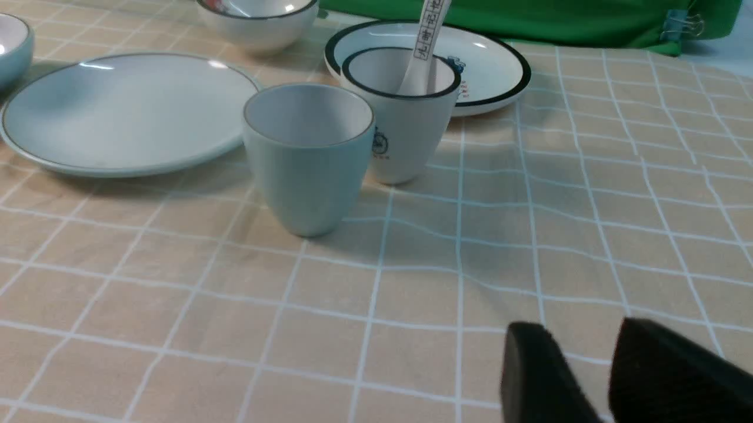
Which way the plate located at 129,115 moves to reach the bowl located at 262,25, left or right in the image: right.
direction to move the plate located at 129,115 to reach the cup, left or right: right
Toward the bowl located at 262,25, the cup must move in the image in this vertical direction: up.
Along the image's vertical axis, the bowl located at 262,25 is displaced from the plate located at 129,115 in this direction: up.
